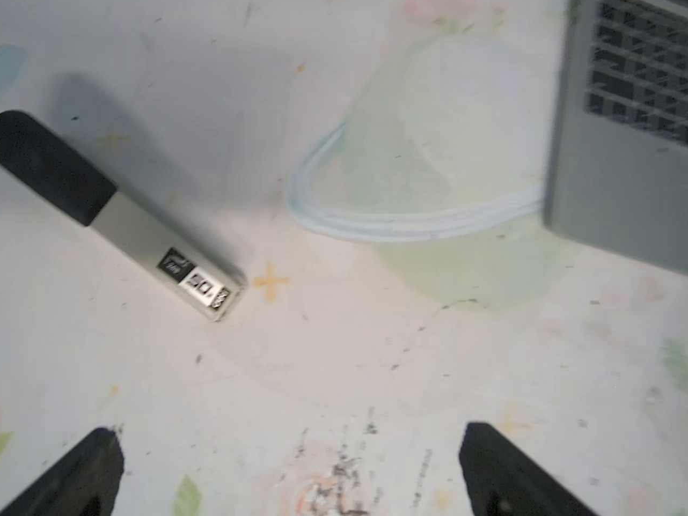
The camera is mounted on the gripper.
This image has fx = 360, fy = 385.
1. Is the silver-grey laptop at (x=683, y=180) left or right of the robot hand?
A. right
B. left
A
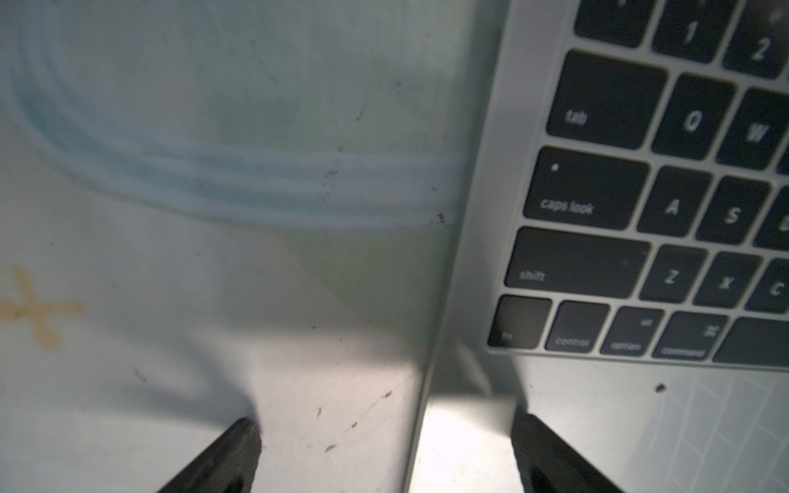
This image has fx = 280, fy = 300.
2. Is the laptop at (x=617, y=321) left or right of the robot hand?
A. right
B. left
A
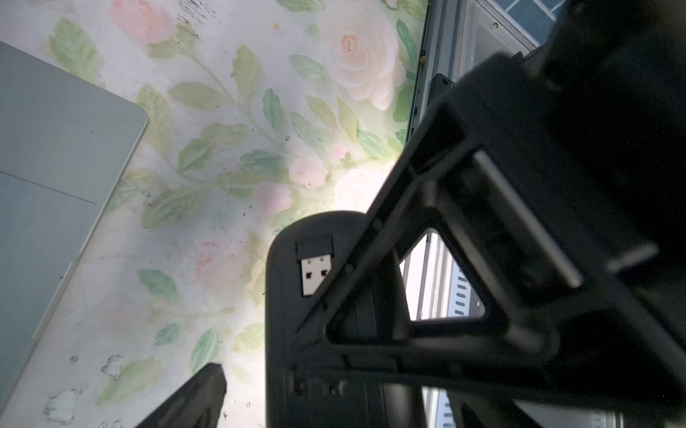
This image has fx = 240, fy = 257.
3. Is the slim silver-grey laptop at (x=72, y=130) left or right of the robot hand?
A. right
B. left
B
